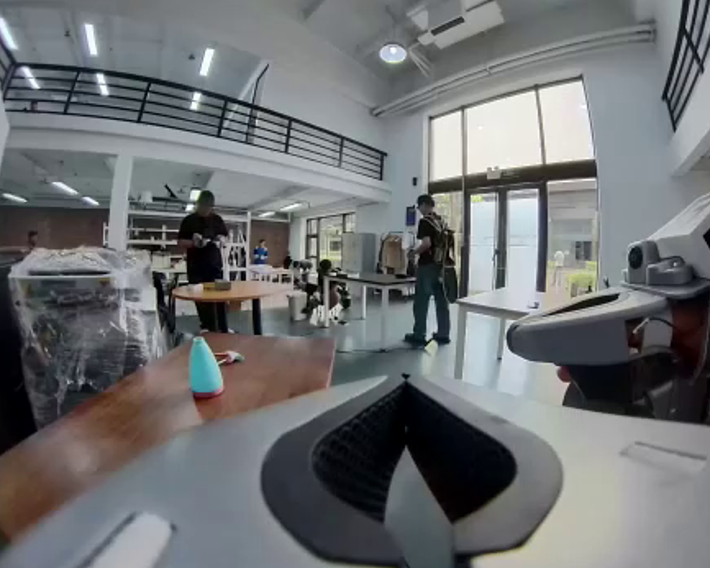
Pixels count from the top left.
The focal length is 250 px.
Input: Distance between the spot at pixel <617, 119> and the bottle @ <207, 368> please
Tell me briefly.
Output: approx 467 centimeters
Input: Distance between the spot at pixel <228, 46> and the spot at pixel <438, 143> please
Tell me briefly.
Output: approx 449 centimeters
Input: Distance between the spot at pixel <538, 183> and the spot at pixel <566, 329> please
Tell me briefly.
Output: approx 446 centimeters
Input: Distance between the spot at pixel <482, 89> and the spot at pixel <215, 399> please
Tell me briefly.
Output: approx 527 centimeters
